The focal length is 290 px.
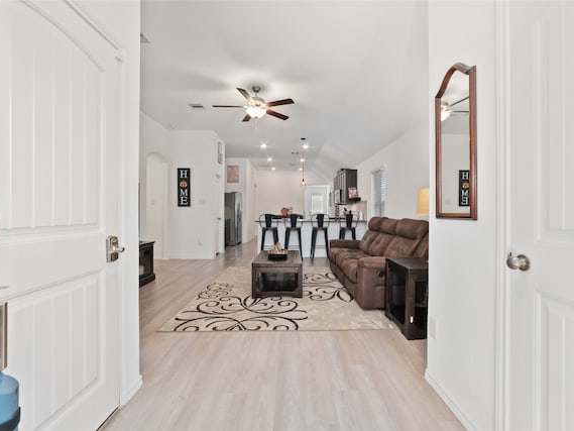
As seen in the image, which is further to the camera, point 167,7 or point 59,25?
point 167,7

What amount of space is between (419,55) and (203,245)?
561 centimetres

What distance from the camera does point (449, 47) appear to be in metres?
1.71

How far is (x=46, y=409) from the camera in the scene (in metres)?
1.20

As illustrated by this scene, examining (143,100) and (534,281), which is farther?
(143,100)

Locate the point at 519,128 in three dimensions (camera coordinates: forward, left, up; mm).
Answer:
(1168, -952, 355)

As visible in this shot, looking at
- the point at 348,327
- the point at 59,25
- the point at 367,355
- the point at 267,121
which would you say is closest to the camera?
the point at 59,25

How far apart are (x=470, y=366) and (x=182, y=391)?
65.8 inches

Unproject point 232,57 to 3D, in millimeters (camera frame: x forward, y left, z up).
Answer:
(3674, 665, 1954)

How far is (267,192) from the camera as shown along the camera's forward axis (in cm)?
1252

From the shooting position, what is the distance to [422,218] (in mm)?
4324

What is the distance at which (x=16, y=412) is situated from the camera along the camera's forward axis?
0.83 metres

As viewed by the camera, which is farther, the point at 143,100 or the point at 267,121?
the point at 267,121

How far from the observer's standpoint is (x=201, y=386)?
1909mm

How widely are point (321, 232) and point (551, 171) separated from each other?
609 cm

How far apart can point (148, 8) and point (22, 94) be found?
2.39m

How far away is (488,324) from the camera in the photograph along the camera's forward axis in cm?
134

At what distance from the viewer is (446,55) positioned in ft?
5.73

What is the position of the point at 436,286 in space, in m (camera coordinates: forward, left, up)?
(1.87, -0.97, -0.46)

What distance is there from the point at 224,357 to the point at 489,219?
2.00 meters

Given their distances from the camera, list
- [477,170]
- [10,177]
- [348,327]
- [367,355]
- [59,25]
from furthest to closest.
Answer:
[348,327] > [367,355] > [477,170] > [59,25] > [10,177]

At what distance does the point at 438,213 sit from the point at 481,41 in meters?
0.95

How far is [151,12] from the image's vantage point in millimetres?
2943
